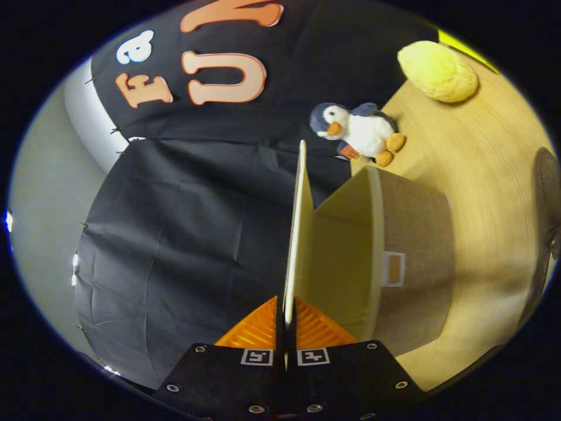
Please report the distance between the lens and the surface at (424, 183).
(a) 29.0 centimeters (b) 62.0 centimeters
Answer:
a
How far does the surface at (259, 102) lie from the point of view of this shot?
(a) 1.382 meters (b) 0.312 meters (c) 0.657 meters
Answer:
c
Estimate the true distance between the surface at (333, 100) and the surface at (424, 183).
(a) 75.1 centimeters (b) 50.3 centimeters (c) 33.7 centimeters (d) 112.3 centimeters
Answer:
b
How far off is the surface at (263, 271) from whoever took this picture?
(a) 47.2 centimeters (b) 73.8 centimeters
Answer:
b
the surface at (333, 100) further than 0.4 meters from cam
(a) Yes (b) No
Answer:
a
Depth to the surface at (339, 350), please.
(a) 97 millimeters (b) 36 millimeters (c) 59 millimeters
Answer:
c
